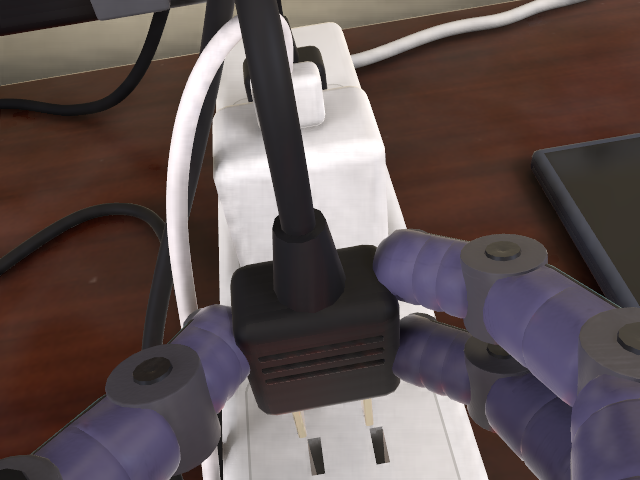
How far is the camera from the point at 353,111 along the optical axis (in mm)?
130

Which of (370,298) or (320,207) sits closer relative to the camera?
(370,298)

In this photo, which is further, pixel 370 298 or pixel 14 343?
pixel 14 343

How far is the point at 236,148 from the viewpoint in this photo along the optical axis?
126 mm

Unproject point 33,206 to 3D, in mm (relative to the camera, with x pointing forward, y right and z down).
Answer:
(232, -108, -13)

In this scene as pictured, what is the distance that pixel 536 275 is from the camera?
0.232 ft

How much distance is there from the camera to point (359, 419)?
0.12 m

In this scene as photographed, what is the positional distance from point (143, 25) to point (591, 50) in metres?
0.22

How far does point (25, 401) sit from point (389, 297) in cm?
13.2

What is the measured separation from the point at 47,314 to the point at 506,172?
161mm

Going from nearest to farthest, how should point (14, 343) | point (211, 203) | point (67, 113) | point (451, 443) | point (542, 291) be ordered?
point (542, 291), point (451, 443), point (14, 343), point (211, 203), point (67, 113)

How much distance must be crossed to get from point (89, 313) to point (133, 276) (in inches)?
0.71

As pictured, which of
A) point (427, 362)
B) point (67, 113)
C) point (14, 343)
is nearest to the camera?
point (427, 362)

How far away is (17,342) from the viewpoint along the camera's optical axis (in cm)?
18.7

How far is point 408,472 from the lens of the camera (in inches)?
4.60

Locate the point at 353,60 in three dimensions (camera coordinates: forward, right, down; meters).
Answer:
(0.266, 0.015, -0.078)

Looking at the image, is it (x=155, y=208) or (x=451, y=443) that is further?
(x=155, y=208)

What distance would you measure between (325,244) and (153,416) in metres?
0.03

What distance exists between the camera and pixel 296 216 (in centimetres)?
7.6

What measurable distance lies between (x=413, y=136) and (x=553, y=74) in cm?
7.0

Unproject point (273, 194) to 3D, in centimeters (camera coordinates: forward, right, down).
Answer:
(12.7, -1.0, -0.9)

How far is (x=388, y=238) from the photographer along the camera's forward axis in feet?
0.29

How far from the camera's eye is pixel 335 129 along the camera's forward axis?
127mm
